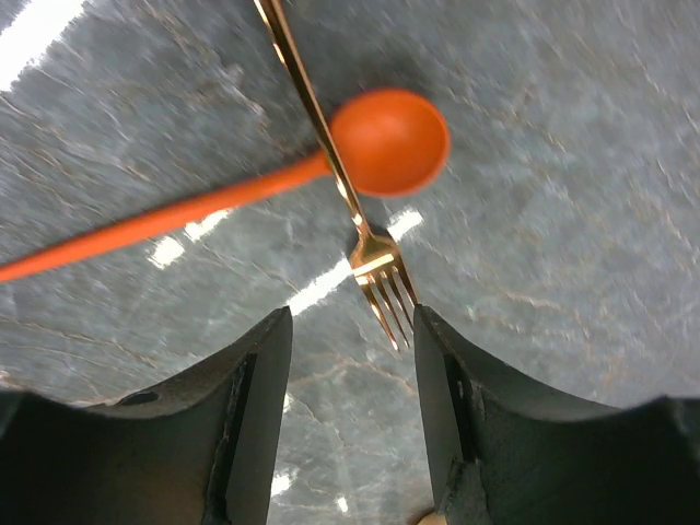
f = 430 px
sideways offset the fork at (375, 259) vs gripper 1.1 centimeters to the right
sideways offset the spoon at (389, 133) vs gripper 1.4 centimeters to the right
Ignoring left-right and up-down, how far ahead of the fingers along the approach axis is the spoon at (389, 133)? approx. 5.2 centimeters
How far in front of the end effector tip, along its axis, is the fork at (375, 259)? approx. 4.6 centimeters
